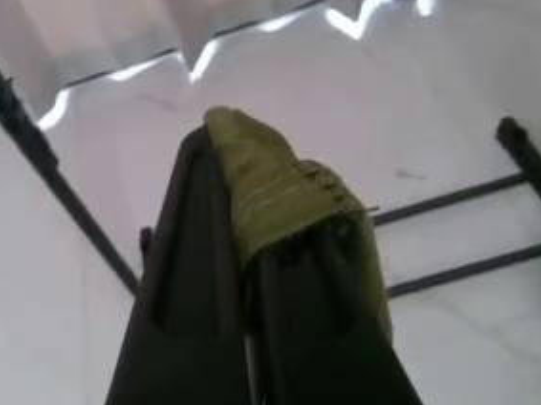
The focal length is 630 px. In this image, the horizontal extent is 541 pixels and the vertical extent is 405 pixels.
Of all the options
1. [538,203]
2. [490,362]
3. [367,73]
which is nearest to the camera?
[490,362]

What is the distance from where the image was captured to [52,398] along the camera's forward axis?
107.1 cm

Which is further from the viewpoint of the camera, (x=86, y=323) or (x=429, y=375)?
(x=86, y=323)

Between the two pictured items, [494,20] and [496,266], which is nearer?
[496,266]

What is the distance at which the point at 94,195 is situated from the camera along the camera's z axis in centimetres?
133.4

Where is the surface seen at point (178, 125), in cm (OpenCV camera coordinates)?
(-21.1, -17.9, 140.6)

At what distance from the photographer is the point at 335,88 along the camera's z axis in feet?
4.566

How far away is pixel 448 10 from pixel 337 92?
34.5cm

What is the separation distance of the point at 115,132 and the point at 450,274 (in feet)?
2.640

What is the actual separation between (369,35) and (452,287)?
26.29 inches

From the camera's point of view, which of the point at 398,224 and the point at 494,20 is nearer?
the point at 398,224

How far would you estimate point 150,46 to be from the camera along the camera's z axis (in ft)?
5.008

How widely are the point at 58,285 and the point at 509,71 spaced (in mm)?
1013

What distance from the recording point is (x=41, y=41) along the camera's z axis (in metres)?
1.443

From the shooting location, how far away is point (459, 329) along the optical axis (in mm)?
1028

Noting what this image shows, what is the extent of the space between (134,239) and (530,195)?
2.391 ft

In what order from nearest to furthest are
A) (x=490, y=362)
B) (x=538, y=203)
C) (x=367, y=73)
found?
(x=490, y=362)
(x=538, y=203)
(x=367, y=73)

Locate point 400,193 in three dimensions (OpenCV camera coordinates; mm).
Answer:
(236, -19, 1195)

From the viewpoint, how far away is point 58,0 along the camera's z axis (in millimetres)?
1375

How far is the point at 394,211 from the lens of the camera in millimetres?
1167

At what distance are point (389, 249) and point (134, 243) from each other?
0.489m

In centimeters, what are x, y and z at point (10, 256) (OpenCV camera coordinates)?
(-55.7, 11.9, 127.5)

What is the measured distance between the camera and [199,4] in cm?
145.7
